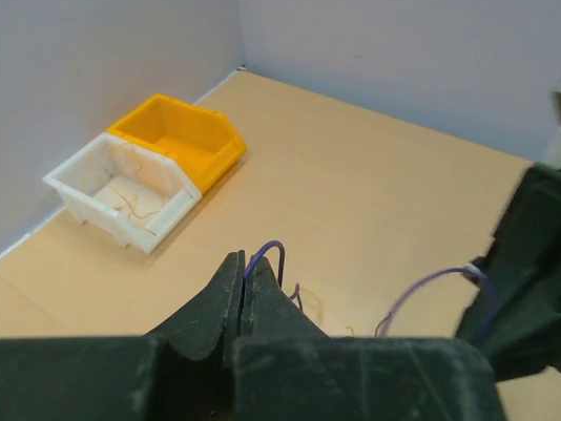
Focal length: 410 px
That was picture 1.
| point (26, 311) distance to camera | 50.3 cm |
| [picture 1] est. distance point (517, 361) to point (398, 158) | 49.6 cm |
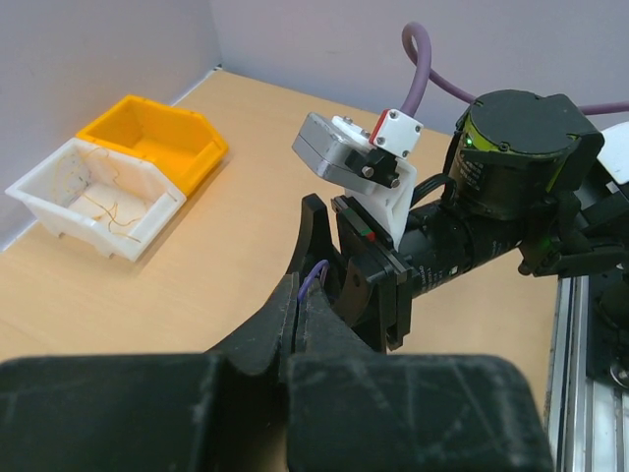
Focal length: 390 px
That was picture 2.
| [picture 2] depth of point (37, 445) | 3.0 cm |
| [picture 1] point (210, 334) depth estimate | 7.7 cm |
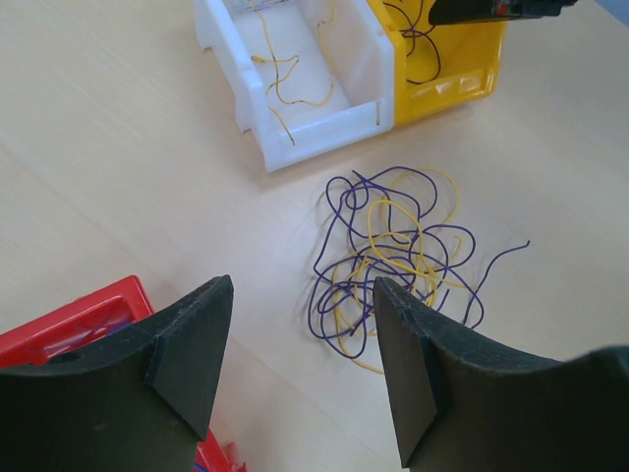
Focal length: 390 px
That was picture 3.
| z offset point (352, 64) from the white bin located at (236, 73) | 5.5 cm |
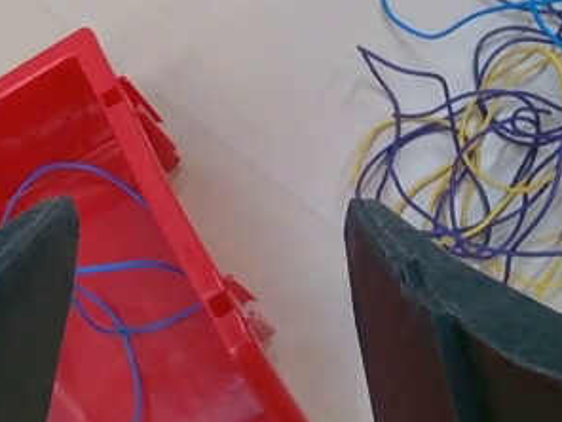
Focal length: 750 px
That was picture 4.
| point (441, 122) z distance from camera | 33.3 cm |
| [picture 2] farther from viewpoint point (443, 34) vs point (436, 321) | point (443, 34) |
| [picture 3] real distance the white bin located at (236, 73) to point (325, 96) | 10.4 cm |
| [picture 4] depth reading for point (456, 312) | 8.9 cm |
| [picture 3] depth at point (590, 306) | 35.9 cm |
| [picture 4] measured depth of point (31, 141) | 31.6 cm |
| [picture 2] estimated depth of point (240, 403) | 4.8 cm |
